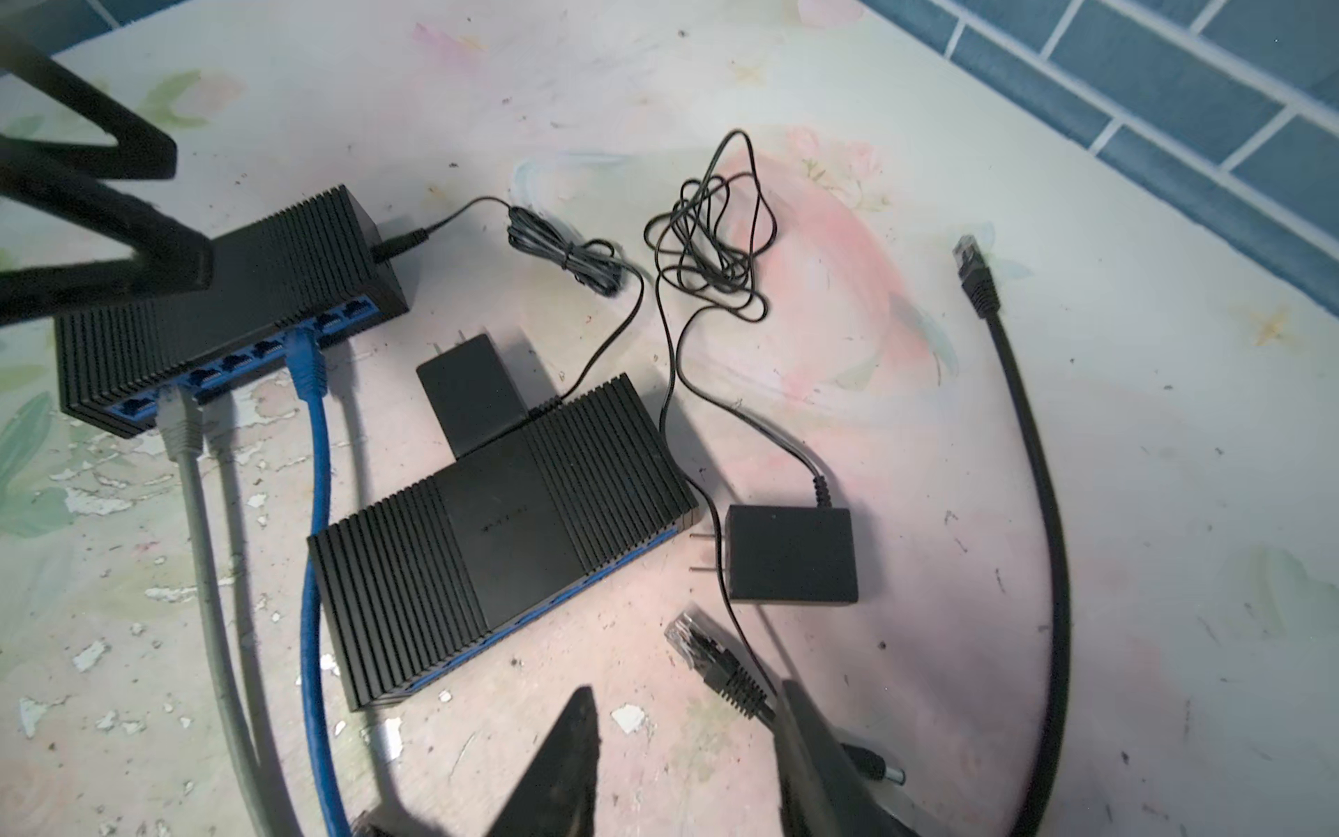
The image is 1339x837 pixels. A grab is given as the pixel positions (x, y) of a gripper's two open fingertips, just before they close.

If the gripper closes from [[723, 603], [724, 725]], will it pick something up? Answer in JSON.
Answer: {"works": false, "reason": "blocked"}

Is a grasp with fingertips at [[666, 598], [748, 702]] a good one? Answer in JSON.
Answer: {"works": true}

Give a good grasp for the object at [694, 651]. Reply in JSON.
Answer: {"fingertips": [[644, 616], [767, 692]]}

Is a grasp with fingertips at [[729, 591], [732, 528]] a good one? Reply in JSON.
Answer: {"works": false, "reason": "too_narrow"}

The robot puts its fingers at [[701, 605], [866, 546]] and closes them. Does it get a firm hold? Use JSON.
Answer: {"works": true}

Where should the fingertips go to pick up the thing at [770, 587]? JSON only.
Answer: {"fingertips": [[777, 494], [785, 638]]}

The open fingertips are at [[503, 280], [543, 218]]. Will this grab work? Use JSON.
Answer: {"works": true}

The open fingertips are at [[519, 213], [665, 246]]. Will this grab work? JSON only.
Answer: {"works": false, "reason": "slips"}

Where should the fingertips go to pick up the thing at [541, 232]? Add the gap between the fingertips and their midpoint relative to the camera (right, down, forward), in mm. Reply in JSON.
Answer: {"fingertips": [[506, 239], [656, 274]], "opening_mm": 89, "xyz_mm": [-56, -94, 261]}

